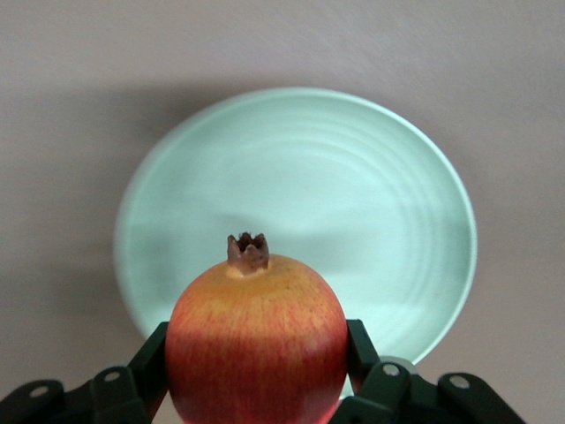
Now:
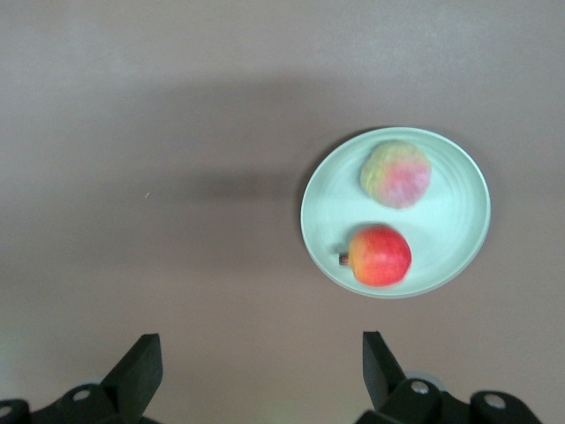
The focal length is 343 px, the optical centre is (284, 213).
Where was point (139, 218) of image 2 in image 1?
out of view
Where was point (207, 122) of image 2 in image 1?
out of view
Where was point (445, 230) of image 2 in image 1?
[387, 289]
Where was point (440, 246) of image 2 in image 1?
[380, 319]
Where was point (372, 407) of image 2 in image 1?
on the gripper
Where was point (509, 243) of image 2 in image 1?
[495, 303]
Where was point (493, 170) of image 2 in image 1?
[463, 178]
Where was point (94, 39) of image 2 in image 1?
out of view
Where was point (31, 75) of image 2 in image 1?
out of view
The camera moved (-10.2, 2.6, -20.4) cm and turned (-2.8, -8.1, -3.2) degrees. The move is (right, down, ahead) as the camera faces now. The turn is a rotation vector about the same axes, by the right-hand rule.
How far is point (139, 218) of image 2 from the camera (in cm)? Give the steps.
Same point in image 1: out of view, so can't triangulate
Depth: about 50.0 cm
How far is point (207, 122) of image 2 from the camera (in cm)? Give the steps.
Same point in image 1: out of view, so can't triangulate
Depth: about 43.1 cm
